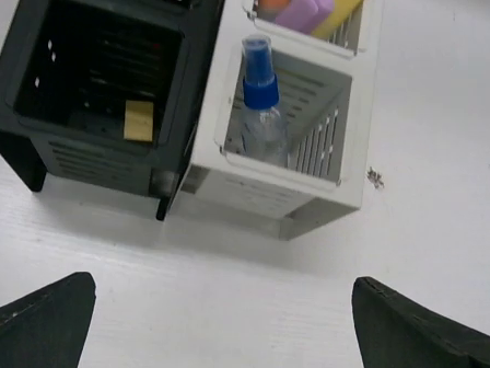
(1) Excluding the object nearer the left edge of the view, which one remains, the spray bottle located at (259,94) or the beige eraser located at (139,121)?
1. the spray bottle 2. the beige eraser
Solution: 1. the spray bottle
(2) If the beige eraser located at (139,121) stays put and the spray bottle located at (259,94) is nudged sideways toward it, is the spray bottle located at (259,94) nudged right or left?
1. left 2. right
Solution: 1. left
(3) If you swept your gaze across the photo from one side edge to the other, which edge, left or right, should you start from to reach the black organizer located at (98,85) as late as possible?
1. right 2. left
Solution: 1. right
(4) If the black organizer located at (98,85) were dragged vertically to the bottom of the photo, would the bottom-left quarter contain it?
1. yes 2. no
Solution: 1. yes
